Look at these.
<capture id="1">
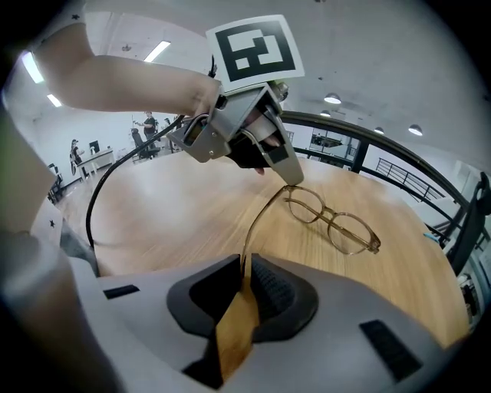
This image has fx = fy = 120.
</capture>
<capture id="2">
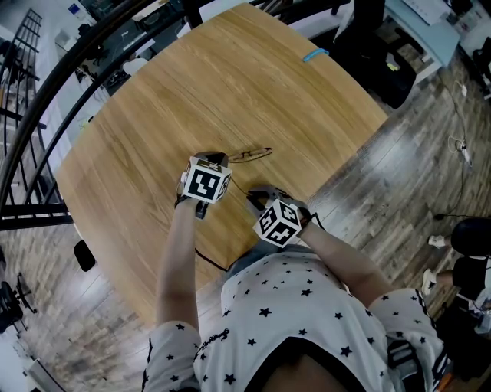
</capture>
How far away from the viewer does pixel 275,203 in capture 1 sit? Close to 8.3 inches.
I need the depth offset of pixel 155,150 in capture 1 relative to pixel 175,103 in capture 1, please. By about 104.5 inches.
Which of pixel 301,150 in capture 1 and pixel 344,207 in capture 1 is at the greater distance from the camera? I think pixel 301,150 in capture 1.
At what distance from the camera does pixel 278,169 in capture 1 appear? Depth: 5.1 inches.
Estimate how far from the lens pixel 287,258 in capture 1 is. Roughly 4.7 inches.
